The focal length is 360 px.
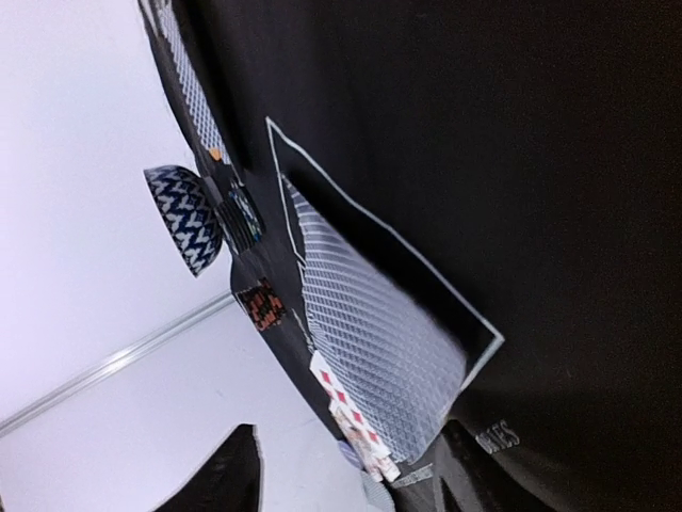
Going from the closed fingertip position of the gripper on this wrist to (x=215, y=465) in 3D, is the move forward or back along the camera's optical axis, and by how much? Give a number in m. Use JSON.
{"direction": "back", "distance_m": 0.024}

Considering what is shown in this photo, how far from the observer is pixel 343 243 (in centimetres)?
8.9

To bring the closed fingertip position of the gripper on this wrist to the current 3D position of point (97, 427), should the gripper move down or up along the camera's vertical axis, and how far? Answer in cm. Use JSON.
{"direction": "down", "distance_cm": 36.7}

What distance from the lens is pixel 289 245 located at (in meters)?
0.170

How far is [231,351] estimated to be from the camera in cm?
80.4

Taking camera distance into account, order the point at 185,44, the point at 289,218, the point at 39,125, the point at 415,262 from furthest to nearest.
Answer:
the point at 39,125, the point at 289,218, the point at 185,44, the point at 415,262

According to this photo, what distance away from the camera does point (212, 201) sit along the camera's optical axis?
308 mm

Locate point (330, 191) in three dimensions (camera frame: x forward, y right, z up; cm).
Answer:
(9.6, -0.3, 1.7)

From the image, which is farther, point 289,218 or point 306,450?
point 306,450

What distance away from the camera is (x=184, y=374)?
2.508 feet

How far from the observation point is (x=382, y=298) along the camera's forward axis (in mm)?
78

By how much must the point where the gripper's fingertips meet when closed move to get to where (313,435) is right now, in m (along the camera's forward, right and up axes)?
(0.611, -0.064, -0.333)

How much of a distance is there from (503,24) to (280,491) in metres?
0.807

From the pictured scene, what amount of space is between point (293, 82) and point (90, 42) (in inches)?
16.97

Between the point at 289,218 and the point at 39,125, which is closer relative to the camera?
the point at 289,218

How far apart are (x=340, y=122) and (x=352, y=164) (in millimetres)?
10

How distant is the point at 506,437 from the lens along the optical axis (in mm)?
75

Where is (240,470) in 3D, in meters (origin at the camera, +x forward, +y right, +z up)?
(0.075, -0.025, -0.053)

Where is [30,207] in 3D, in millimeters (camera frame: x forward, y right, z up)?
(399, -466, 69)

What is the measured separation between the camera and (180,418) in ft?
2.320

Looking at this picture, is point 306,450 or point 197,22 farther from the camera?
point 306,450

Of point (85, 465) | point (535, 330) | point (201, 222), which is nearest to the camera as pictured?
point (535, 330)

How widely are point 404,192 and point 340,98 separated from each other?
2.3 centimetres

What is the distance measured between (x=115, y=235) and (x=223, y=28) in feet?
1.867

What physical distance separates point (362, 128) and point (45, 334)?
2.696 ft

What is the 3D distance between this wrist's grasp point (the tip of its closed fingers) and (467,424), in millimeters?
34

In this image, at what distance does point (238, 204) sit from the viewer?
23.4 centimetres
